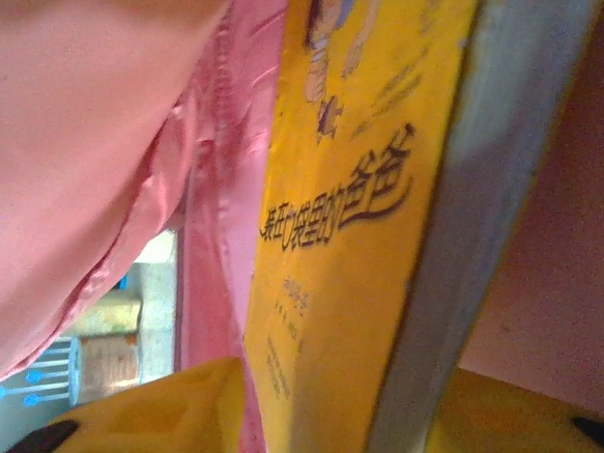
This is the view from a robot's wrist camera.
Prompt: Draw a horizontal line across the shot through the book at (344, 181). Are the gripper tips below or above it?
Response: below

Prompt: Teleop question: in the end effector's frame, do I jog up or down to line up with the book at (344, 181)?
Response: up

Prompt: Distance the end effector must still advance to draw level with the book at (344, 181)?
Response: approximately 0.013m

